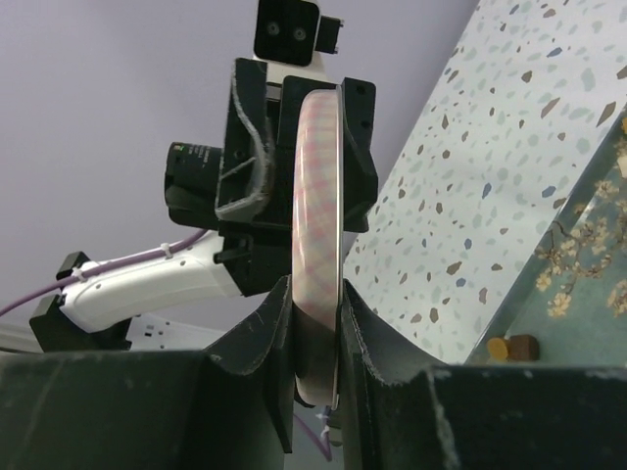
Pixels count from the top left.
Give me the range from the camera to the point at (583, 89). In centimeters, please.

41.6 centimeters.

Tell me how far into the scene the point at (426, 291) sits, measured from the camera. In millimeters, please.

537 millimeters.

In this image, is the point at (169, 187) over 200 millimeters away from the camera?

Yes.

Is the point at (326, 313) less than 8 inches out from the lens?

Yes.

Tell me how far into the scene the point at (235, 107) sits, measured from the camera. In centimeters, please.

23.0 centimeters.

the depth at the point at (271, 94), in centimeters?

24.5 centimeters.

